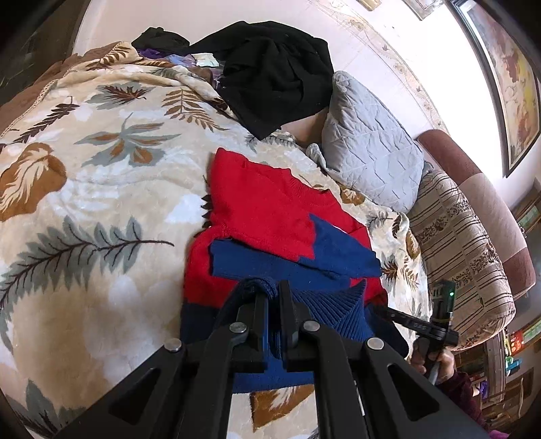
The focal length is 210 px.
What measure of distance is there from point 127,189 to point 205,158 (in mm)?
143

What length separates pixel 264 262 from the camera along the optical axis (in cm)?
24.9

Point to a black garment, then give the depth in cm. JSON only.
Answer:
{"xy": [277, 74], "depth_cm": 44.2}

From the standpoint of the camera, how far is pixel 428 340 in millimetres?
235

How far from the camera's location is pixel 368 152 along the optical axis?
546mm

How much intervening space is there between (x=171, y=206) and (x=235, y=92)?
0.396m

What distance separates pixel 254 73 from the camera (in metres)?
0.430

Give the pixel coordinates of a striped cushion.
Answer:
[463,257]

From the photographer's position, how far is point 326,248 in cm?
31.6

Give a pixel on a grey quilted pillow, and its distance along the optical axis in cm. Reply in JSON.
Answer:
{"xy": [369, 148], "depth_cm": 54.6}

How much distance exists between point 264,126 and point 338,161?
220 mm

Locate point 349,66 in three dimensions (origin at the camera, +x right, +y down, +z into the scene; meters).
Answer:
(0.347, -0.728, 0.633)

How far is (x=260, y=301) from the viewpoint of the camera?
0.345 ft

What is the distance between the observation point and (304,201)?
0.404 meters

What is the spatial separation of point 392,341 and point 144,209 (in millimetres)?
358

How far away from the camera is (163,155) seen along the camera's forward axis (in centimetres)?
25.0

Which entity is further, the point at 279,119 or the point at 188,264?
the point at 279,119

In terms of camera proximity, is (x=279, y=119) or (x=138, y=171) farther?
(x=279, y=119)

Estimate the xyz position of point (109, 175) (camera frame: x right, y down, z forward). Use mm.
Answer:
(-196, -70, 191)

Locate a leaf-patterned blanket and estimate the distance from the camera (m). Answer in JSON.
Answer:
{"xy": [101, 169], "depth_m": 0.187}

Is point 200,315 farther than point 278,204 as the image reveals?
No
